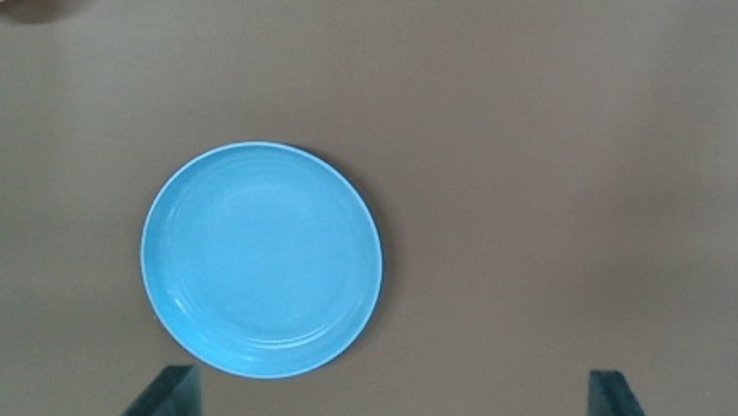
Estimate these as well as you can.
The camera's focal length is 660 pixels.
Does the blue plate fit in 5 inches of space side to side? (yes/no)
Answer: No
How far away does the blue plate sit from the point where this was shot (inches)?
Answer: 21.9 inches
